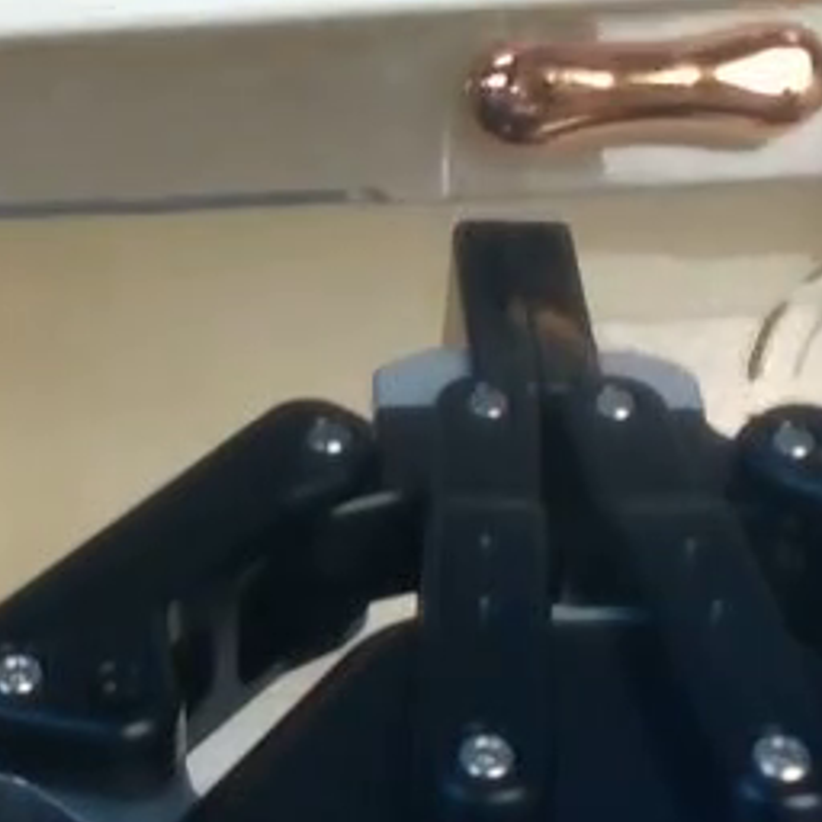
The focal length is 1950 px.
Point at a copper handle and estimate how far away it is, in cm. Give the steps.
Pixel: (656, 88)
Edges: (646, 42), (651, 125)
Apparent span = sqrt((651 - 646)**2 + (125 - 42)**2) = 83 px
True span ~ 1.0 cm
Depth = focal length * true span / apparent span = 1950 * 1.0 / 83 = 23.5 cm
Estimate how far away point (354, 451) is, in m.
0.185
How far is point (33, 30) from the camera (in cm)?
24.8
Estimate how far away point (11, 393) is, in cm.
52.8
